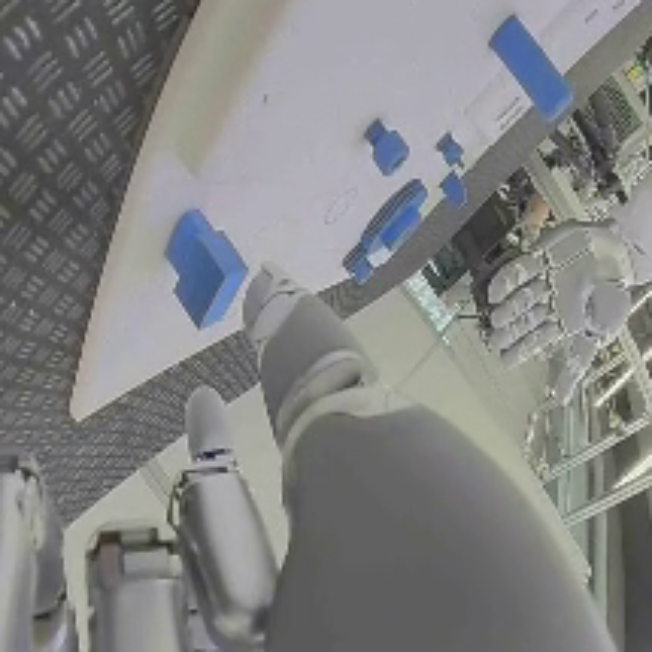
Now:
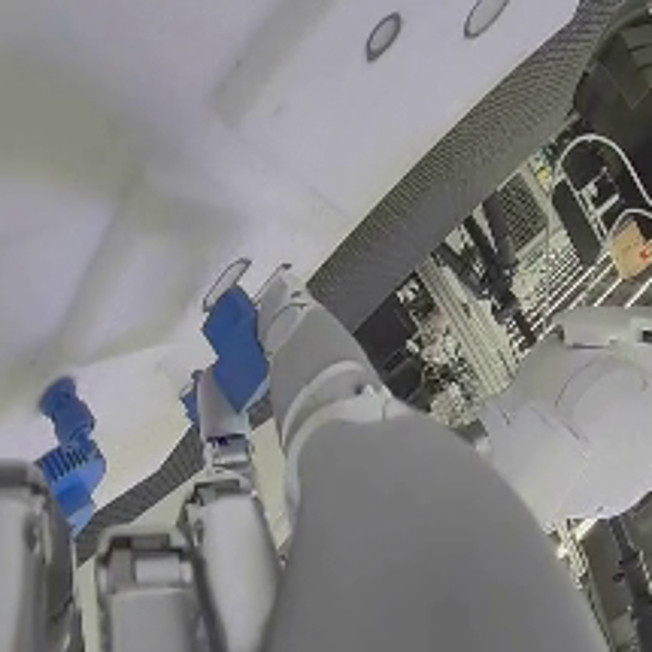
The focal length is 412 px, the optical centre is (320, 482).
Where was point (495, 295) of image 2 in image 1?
[600, 175]
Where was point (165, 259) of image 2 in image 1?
[499, 85]
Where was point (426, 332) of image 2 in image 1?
[525, 225]
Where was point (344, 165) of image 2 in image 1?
[552, 59]
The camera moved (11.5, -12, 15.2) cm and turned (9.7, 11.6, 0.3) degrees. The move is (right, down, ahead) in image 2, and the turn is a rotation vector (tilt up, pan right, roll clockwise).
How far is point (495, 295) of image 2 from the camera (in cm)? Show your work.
Same point in image 1: (600, 175)
Lens distortion: too large to triangulate
Depth: about 69.7 cm
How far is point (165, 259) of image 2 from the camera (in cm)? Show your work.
Same point in image 1: (499, 85)
Lens distortion: too large to triangulate
Depth: about 10.9 cm
